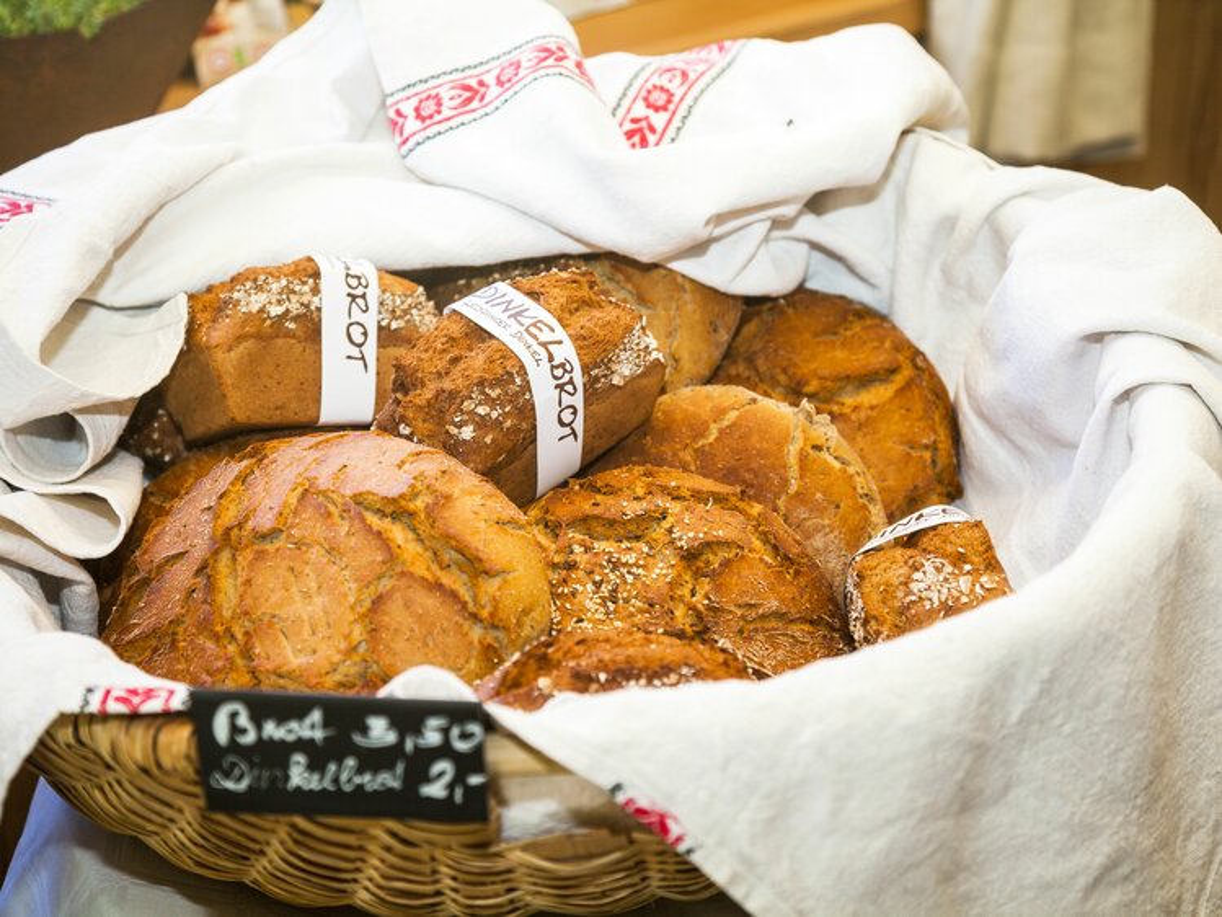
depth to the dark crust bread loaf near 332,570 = 1011 millimetres
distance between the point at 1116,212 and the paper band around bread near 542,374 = 399 millimetres
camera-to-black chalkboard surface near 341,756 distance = 875 millimetres
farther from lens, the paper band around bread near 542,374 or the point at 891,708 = The paper band around bread near 542,374
